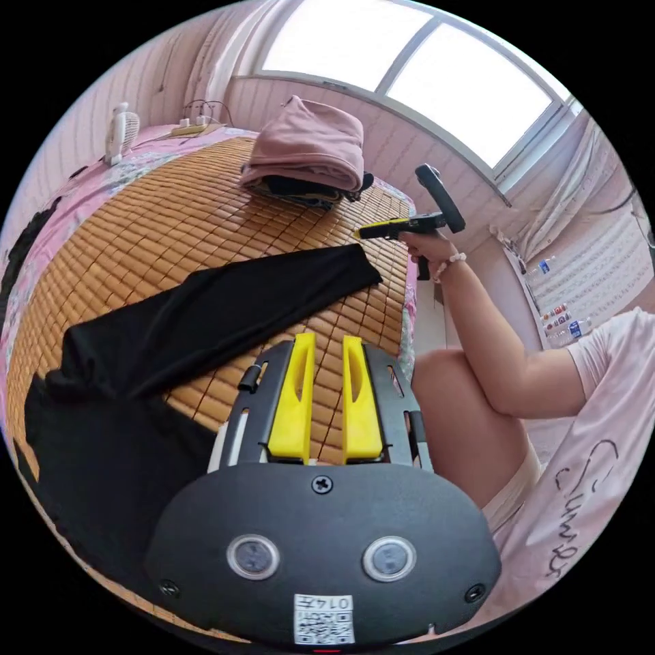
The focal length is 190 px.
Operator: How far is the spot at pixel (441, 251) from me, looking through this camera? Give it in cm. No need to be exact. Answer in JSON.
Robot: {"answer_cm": 28}
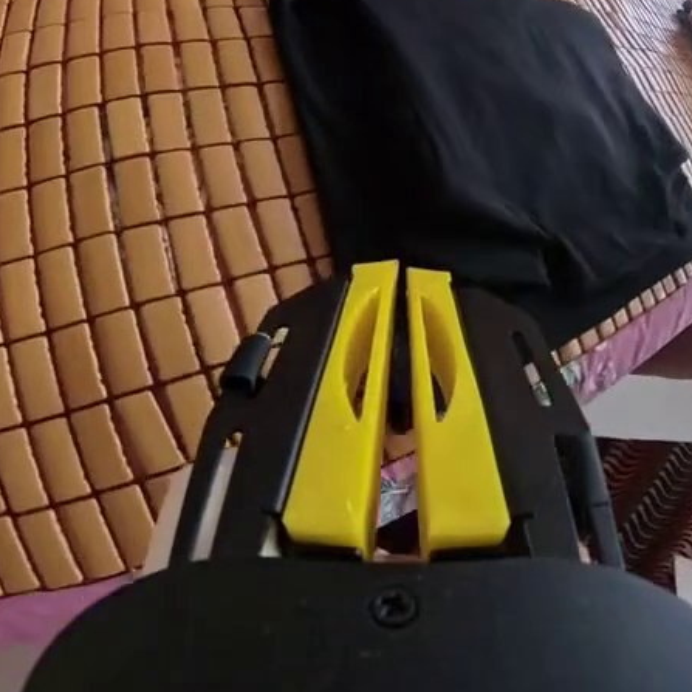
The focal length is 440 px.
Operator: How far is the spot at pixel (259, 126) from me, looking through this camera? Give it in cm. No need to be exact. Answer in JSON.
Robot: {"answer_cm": 27}
